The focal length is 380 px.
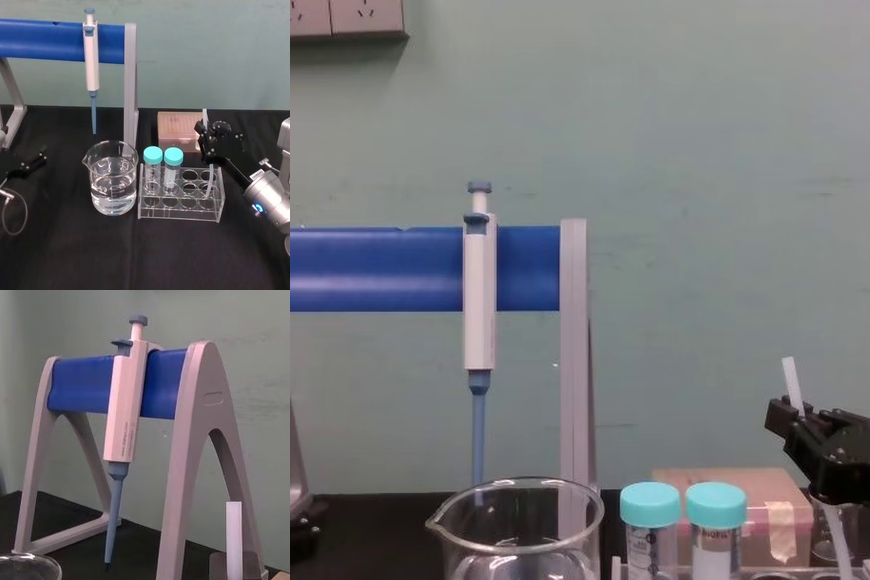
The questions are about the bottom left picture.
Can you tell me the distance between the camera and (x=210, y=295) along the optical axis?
75.9 centimetres

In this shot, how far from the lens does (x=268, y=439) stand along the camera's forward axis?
0.717 metres

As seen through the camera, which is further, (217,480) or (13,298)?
(13,298)

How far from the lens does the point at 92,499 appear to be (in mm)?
1212

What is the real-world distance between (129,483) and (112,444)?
0.678 m

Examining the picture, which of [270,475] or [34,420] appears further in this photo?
[270,475]

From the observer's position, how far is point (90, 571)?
0.493 metres

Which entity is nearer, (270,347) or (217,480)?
(270,347)

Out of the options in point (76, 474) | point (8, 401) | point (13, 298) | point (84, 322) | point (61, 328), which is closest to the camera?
point (84, 322)

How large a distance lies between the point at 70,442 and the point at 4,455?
507mm

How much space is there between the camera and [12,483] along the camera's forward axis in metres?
1.625

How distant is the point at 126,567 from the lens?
49.4 cm

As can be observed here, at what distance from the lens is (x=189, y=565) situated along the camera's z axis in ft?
1.578

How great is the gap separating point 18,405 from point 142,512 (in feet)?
2.301

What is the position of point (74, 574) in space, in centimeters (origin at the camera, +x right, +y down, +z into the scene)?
(-8.5, 17.4, 49.0)

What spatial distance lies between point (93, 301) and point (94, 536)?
2.245 feet

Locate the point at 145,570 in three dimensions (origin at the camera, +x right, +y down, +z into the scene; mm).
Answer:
(1, 170, 477)

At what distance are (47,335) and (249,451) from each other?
780 millimetres

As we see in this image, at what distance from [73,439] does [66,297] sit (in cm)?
42.6

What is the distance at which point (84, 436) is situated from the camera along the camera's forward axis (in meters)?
0.585

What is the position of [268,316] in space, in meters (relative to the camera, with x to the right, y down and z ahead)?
(0.231, -0.224, 0.672)

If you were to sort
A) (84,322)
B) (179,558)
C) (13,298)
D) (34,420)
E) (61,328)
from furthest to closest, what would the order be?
(13,298), (61,328), (84,322), (34,420), (179,558)

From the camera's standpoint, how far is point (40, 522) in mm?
683
